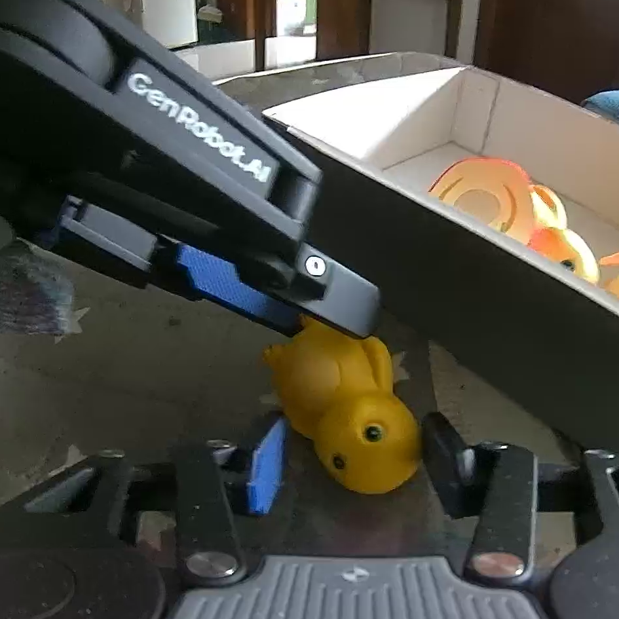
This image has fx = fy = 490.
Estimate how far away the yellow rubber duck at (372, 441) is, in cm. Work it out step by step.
Actual span ≈ 3.0 cm
Opposite edges: (323, 467), (416, 420)
Span in pixels = sqrt((416 - 323)^2 + (467 - 420)^2) = 104 px
Distance = focal length * actual span / span in pixels = 490 * 3.0 / 104 = 14.1 cm
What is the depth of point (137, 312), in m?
0.227
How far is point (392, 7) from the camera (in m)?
2.405
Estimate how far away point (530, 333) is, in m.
0.180
